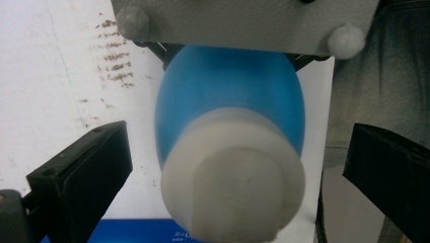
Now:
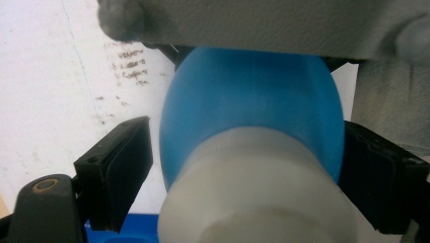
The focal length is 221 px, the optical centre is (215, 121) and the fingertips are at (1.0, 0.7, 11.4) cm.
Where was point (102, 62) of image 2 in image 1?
[87, 64]
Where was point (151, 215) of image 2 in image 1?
[135, 219]
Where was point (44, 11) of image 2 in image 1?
[25, 12]
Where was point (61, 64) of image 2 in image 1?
[43, 66]
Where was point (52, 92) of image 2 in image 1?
[32, 95]
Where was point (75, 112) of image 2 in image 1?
[57, 115]
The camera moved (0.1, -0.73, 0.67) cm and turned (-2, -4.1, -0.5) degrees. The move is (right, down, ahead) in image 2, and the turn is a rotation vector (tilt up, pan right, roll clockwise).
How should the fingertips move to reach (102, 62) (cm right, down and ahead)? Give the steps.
Same point in image 1: (87, 64)
Lens distortion: small
Without the rotation = (87, 64) rotated by (2, 4.1, 0.5) degrees = (107, 57)
Shift in x = 107 - 102 = 5 px, too small to triangulate
Depth ≈ 24.9 cm
Right of the camera ≈ -12.8 cm
Down from the camera ≈ -6.8 cm
Offset = (right, down, depth) - fingertips = (-12.8, -6.8, 24.9) - (1.0, 0.7, 11.4) = (-13.8, -7.5, 13.5) cm
Between the fingers? no
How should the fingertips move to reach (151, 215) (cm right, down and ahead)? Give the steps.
Same point in image 1: (135, 219)
Lens distortion: small
Without the rotation = (135, 219) rotated by (2, 4.1, 0.5) degrees = (153, 207)
Shift in y = 207 - 215 = -8 px, too small to triangulate
Depth ≈ 32.3 cm
Right of the camera = (x - centre x) × depth / focal length = (151 - 215) × 32.3 / 221 = -9.4 cm
Down from the camera = (y - centre y) × depth / focal length = (215 - 121) × 32.3 / 221 = 13.7 cm
Offset = (right, down, depth) - fingertips = (-9.4, 13.7, 32.3) - (1.0, 0.7, 11.4) = (-10.4, 13.0, 20.9) cm
Between the fingers? no
